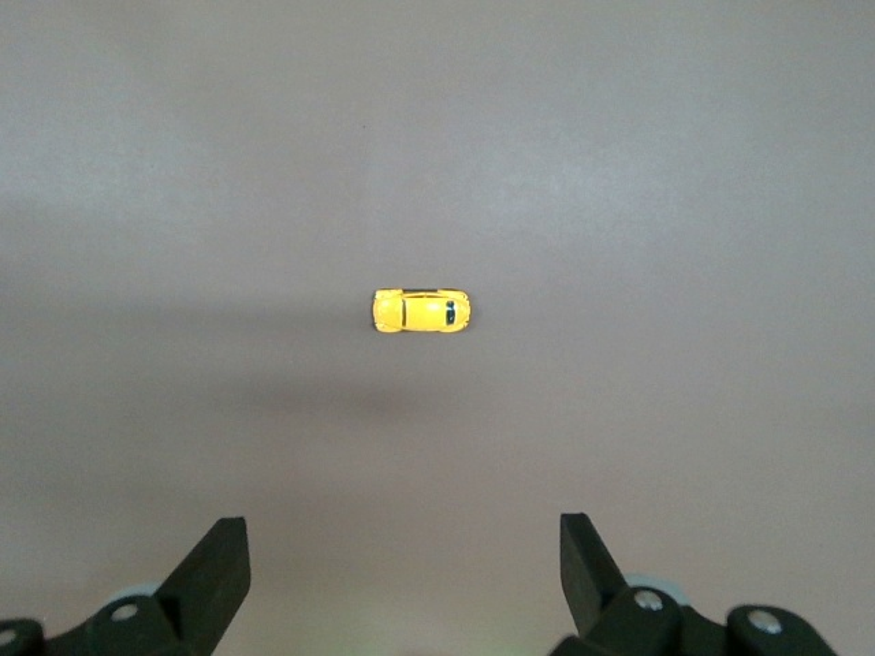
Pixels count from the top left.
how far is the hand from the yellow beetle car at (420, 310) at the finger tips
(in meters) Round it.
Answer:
0.40m
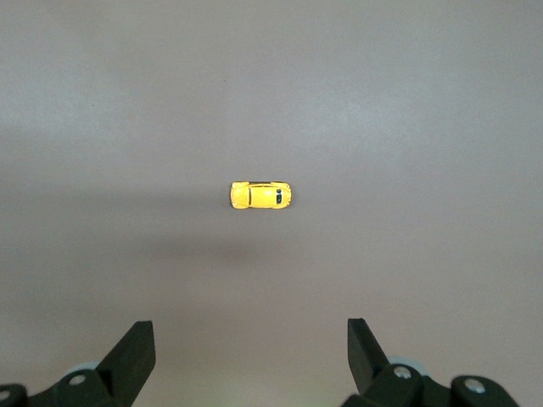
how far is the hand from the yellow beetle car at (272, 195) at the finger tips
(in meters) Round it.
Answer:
0.40m
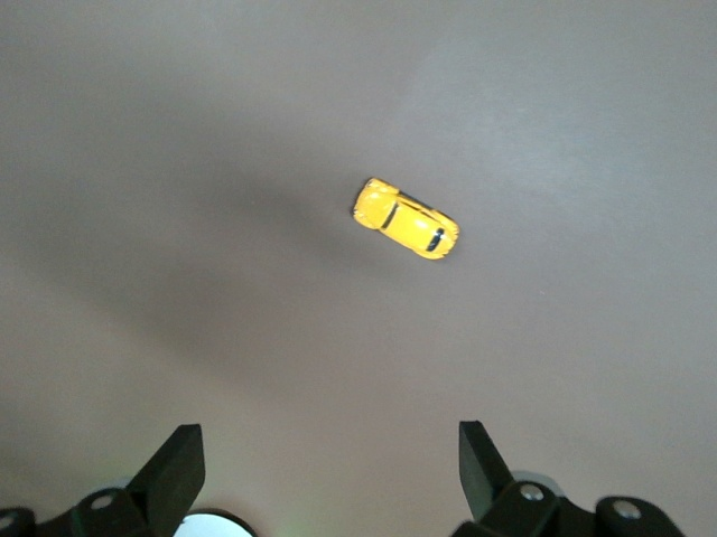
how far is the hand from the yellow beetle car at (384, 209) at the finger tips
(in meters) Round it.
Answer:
0.27m
